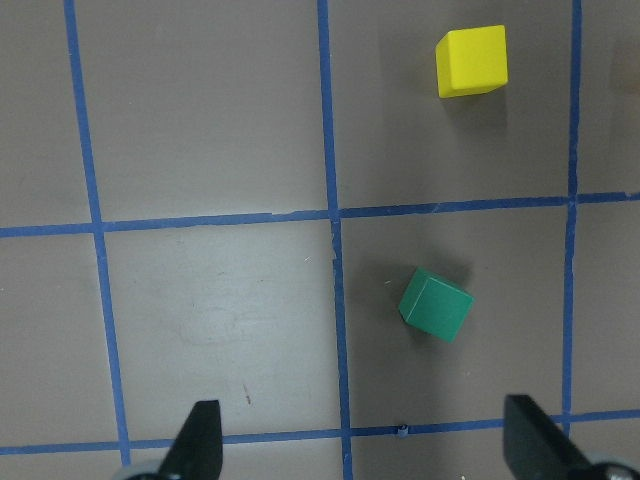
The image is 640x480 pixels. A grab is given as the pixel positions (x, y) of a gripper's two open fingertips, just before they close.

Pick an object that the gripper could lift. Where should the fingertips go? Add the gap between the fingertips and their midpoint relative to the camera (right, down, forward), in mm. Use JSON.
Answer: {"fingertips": [[426, 40], [506, 90]], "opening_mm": 89, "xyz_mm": [133, -163, 434]}

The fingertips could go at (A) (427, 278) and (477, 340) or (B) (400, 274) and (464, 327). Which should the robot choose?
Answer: B

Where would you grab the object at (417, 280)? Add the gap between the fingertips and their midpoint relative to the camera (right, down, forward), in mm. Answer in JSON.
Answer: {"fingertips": [[417, 332], [447, 268]], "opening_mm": 72, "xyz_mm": [108, 62, 464]}

